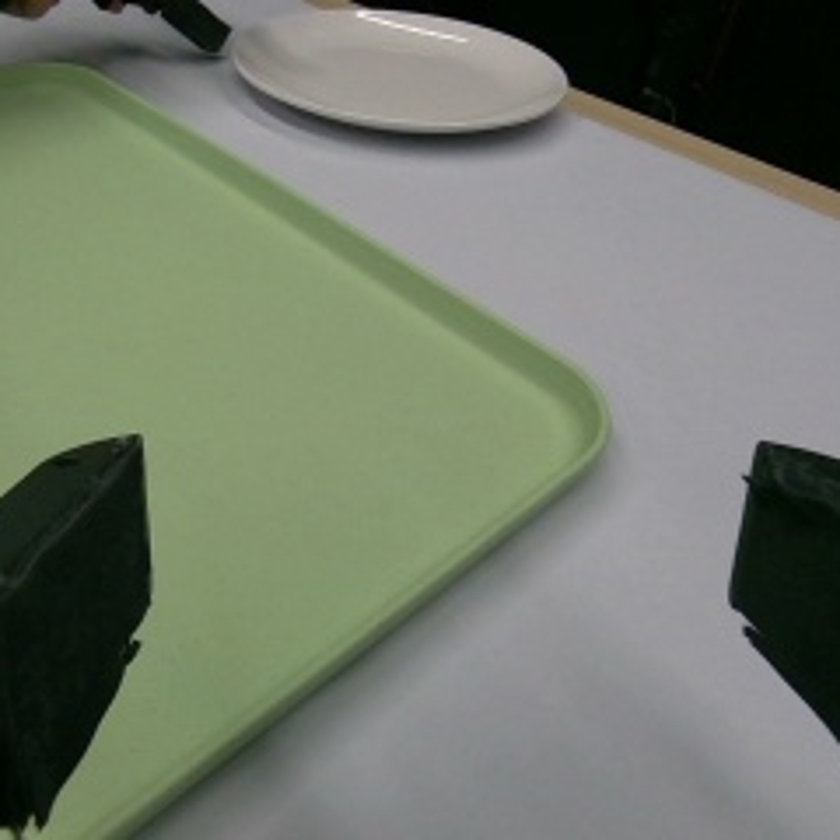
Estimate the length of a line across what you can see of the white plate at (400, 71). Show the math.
True size ≈ 19.8 cm
Edges: (232, 52), (566, 89)
Apparent size = √((566 - 232)² + (89 - 52)²) = 336 px
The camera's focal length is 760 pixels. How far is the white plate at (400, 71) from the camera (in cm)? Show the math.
Depth = focal length · true size / apparent size = 760 · 19.8 / 336 = 44.8 cm
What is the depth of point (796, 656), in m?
0.087
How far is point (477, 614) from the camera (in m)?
0.201
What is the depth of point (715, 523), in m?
0.231
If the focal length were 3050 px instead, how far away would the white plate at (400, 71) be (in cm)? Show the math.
Depth = focal length · true size / apparent size = 3050 · 19.8 / 336 = 179.7 cm
